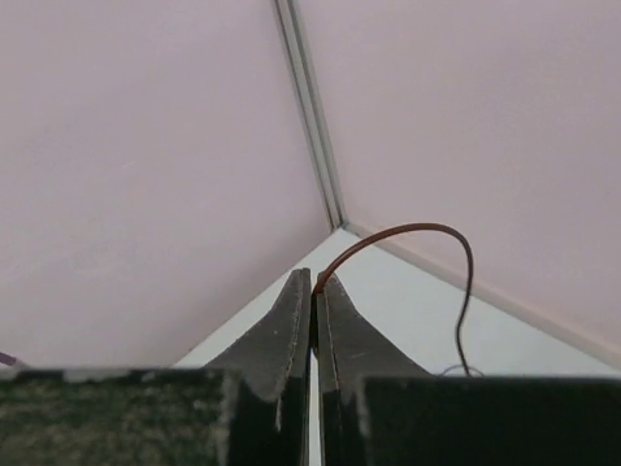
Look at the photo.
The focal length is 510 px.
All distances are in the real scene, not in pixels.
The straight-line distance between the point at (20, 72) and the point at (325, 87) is 17 in.
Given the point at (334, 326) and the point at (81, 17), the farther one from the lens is the point at (81, 17).
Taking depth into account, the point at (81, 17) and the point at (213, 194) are 13 in apart.
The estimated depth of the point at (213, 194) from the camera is 33 in.
